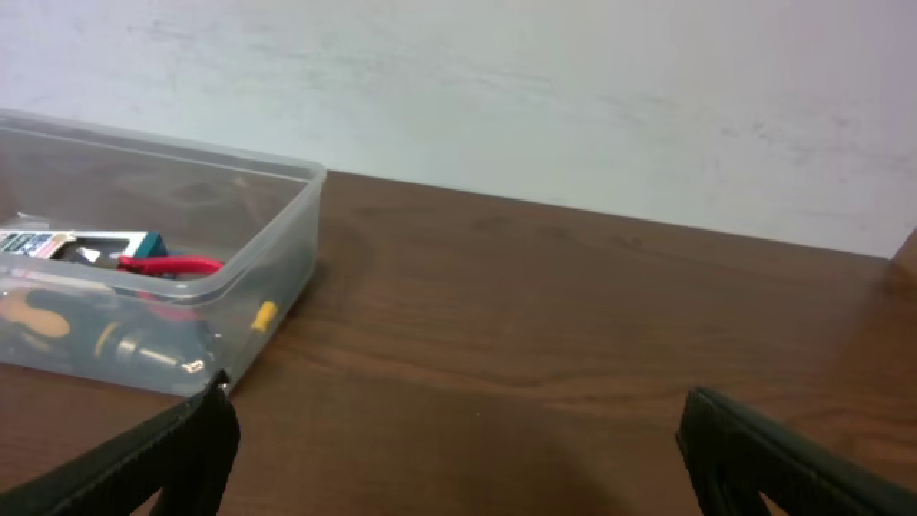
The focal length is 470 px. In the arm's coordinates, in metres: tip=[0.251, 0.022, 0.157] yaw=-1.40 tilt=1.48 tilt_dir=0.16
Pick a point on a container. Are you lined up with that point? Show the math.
Container: pixel (116, 327)
Spot straight below the gripper: below the image
Error right in the image ≈ -0.175 m
Error up in the image ≈ 0.133 m
Image right, in the arm's axes = (cos(yaw), sin(yaw)) = (cos(-1.40), sin(-1.40)) = (0.170, -0.985)
Image up, in the arm's axes = (-sin(yaw), cos(yaw)) = (0.985, 0.170)
Move = error right × image right + error up × image up = -0.175 × (0.170, -0.985) + 0.133 × (0.985, 0.170) = (0.101, 0.195) m
New position = tip + move = (0.251, 0.022) + (0.101, 0.195) = (0.352, 0.217) m
Distance to move = √(0.101² + 0.195²) = 0.220 m
Lined up (within 0.02 m)? 0.220 ≥ 0.02, so no
